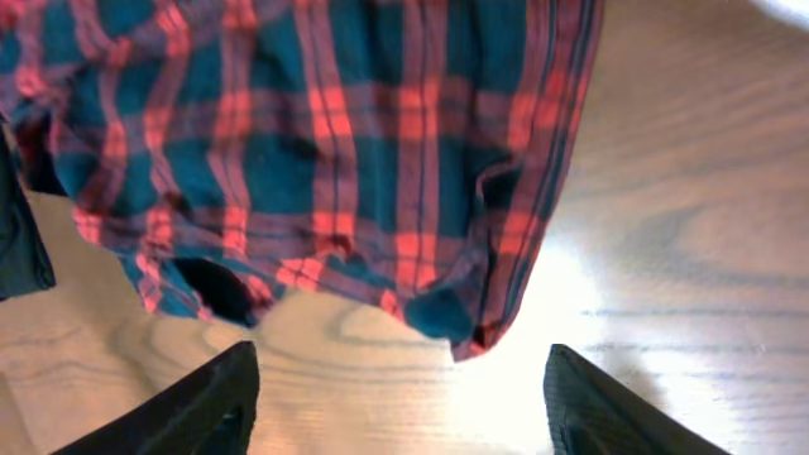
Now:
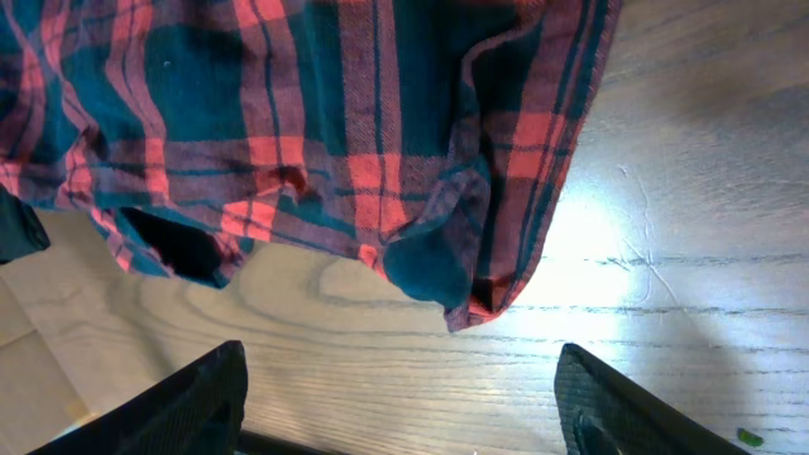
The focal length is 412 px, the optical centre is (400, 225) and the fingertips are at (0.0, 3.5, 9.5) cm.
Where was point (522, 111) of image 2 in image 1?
[511, 211]
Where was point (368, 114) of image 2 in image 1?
[413, 208]
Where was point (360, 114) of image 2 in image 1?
[408, 208]
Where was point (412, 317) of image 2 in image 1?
[419, 354]
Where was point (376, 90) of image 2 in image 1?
[420, 194]
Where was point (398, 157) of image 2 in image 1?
[434, 238]
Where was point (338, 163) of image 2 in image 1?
[388, 238]
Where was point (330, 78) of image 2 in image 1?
[389, 183]
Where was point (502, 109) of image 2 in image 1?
[498, 208]
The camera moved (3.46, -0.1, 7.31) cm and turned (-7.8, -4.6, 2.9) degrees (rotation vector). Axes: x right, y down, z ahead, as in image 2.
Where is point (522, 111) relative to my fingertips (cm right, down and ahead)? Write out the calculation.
Same point in image 1: (511, 211)
Lens distortion: small
Without the rotation = (511, 211) rotated by (7.8, 4.6, -2.9) degrees = (547, 146)
Parallax in y = 146 - 111 = 35 px
Pixels from centre = 146 - 225 = -79 px
Depth = (focal length * move down - pixels from centre * move ahead) / parallax = (412 * (-0.1) - (-79) * 7.31) / 35 = (-41.2 - (-577.49)) / 35 = 536.29 / 35 = 15.3 cm
Right of the camera = (x - centre x) * depth / focal length = (522 - 400) * 15.3 / 412 = 4.5 cm
Down from the camera = (y - centre y) * depth / focal length = (111 - 225) * 15.3 / 412 = -4.2 cm
From the fingertips = (right, down, depth) - fingertips = (4.5, -4.2, 15.3) - (0.0, 3.5, 9.5) = (4.5, -7.7, 5.8) cm
If I closed now, would that point be between the fingertips? no
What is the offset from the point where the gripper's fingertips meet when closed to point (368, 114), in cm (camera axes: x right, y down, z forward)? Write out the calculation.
Same point in image 1: (413, 208)
Lens distortion: small
Without the rotation = (413, 208) rotated by (7.8, 4.6, -2.9) degrees = (444, 149)
Parallax in x = 444 - 368 = 76 px
Pixels from centre = 444 - 400 = 44 px
Depth = (focal length * move right - pixels from centre * move ahead) / parallax = (412 * 3.46 - 44 * 7.31) / 76 = (1425.52 - 321.64) / 76 = 1103.88 / 76 = 14.5 cm
Right of the camera = (x - centre x) * depth / focal length = (368 - 400) * 14.5 / 412 = -1.1 cm
Down from the camera = (y - centre y) * depth / focal length = (114 - 225) * 14.5 / 412 = -3.9 cm
From the fingertips = (right, down, depth) - fingertips = (-1.1, -3.9, 14.5) - (0.0, 3.5, 9.5) = (-1.1, -7.4, 5.0) cm
If I closed now, would that point be between the fingertips? no
